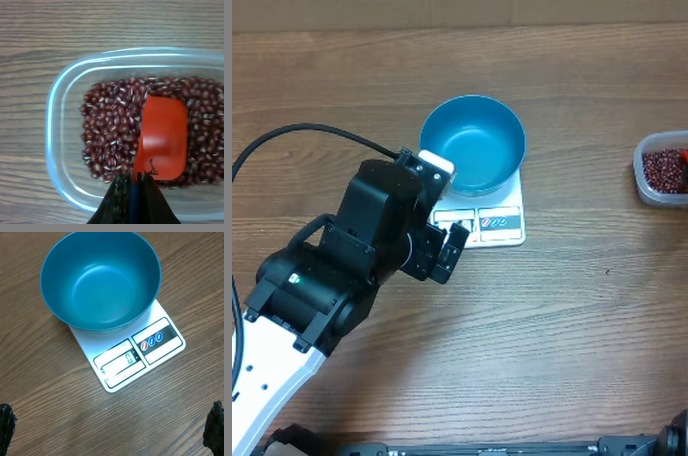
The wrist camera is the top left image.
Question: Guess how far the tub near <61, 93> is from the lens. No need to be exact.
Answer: about 0.15m

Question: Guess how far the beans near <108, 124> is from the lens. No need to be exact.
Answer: about 0.17m

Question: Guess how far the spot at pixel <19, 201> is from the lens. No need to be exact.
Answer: about 0.24m

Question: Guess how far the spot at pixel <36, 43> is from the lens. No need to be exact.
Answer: about 0.24m

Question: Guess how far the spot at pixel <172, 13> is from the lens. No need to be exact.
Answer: about 0.20m

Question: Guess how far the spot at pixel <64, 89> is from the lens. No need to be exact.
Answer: about 0.15m

